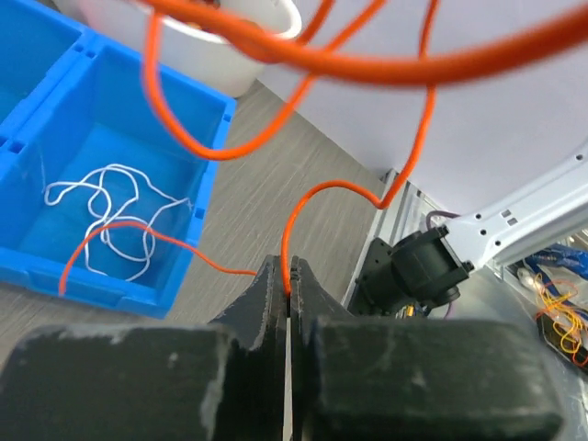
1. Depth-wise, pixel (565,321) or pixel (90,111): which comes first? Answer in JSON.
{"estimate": "pixel (90,111)"}
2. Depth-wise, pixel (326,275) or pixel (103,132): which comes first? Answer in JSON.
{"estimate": "pixel (103,132)"}
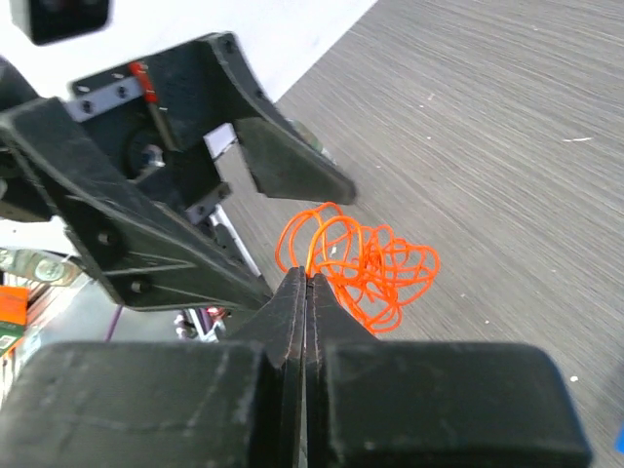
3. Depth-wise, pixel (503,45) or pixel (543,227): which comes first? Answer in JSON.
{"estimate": "pixel (543,227)"}
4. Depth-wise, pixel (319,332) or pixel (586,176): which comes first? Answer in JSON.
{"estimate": "pixel (319,332)"}
